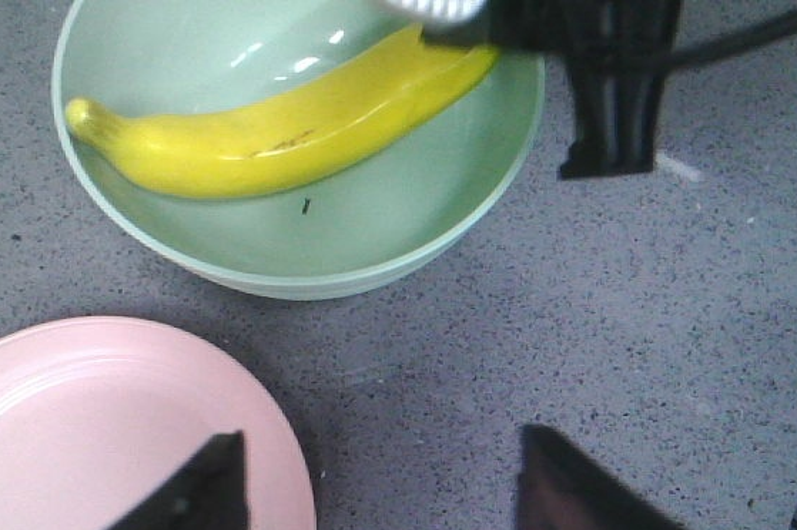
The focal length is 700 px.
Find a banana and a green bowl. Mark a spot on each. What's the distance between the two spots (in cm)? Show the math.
Banana: pixel (285, 141), depth ≈ 31.8 cm
Green bowl: pixel (345, 234), depth ≈ 35.4 cm
Offset in the image plane ≈ 4.5 cm
Depth offset = 35.4 - 31.8 = 3.6 cm
Total distance = √(offset in the image plane² + depth offset²) = √(4.5² + 3.6²) = 5.8 cm
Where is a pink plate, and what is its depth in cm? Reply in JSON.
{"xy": [60, 423], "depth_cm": 32.3}
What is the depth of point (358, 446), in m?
0.34
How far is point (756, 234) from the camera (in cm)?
37.9
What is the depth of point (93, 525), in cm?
31.3
